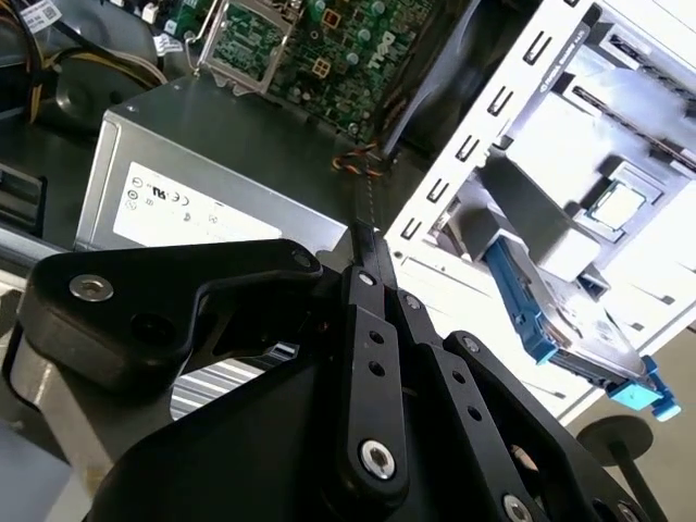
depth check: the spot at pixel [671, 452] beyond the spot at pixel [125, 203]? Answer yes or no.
yes
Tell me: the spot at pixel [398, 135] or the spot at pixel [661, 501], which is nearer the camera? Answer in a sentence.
The spot at pixel [398, 135] is closer.
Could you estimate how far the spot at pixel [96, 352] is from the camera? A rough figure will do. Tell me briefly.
Looks like 6 centimetres.
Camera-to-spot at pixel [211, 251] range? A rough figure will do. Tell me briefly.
Maybe 10 centimetres.
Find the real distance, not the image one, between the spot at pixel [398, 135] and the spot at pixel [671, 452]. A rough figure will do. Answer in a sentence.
The distance is about 236 centimetres.
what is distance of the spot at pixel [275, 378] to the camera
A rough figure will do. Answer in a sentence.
The camera is 8 centimetres from the spot at pixel [275, 378].
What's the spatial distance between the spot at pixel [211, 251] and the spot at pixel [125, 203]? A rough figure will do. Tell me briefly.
About 15 centimetres.
